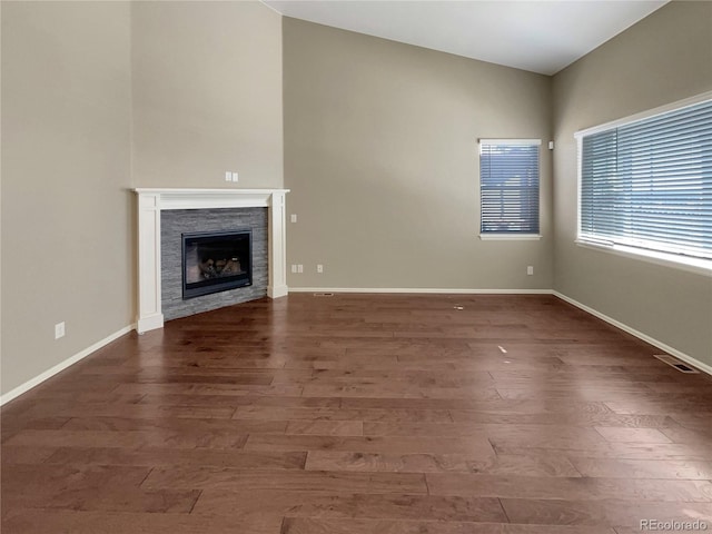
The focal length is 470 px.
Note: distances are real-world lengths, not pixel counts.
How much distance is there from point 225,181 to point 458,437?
14.2 ft

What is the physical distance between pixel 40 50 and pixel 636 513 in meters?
4.48

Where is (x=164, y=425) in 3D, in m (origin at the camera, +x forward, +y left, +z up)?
(2.69, 1.11, -0.92)

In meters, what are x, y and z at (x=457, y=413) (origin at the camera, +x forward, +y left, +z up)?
(2.84, -0.62, -0.89)

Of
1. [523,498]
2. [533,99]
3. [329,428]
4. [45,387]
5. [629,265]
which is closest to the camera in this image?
[523,498]

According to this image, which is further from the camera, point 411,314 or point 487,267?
point 487,267

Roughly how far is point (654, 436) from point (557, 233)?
4.35 m

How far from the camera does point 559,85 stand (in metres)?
6.27

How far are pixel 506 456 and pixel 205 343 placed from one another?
9.64ft

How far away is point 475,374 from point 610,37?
3.92 metres

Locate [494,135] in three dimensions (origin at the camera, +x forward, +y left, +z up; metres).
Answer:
(6.58, -1.96, 1.86)

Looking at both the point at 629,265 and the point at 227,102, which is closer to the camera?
the point at 629,265

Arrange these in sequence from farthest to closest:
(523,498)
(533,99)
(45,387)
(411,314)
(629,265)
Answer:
(533,99) > (411,314) > (629,265) > (45,387) > (523,498)

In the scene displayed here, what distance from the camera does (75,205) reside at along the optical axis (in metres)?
3.76

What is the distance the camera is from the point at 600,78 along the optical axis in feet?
16.9

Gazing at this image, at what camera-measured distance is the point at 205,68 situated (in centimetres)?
535

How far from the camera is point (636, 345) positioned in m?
4.20

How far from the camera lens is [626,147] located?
186 inches

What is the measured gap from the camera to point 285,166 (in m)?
6.62

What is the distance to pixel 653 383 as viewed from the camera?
3.31 metres

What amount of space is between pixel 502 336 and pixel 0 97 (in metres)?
4.35

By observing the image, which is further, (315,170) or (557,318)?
(315,170)

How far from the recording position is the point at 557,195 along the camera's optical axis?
6434 mm
